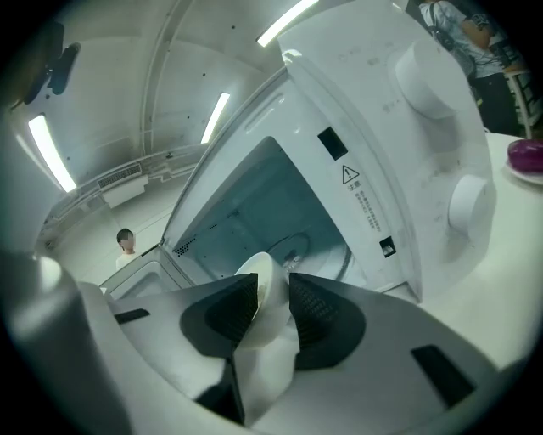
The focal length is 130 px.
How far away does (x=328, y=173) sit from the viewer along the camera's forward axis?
89 millimetres

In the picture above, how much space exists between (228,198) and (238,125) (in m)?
0.233

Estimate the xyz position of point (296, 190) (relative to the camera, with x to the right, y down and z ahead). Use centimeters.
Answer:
(6.7, -6.4, 35.8)

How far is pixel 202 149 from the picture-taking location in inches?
123.27

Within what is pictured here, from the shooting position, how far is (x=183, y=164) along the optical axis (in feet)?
9.341

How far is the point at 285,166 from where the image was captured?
334 mm

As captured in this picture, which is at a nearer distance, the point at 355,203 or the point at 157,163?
the point at 355,203

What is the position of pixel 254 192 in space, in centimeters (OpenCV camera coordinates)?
(-5.9, -6.4, 38.9)

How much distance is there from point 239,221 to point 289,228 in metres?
0.173

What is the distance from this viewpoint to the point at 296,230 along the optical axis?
1.297 feet

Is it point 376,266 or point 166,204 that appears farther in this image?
point 166,204

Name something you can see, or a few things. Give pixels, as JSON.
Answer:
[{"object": "bowl", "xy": [263, 292]}]

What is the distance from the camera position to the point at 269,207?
405 millimetres

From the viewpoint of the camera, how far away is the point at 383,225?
87 mm

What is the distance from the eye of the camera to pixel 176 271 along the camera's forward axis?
0.691 ft

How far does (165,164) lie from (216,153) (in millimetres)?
3670

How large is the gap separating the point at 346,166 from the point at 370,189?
25 mm

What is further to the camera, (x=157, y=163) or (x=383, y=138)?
(x=157, y=163)
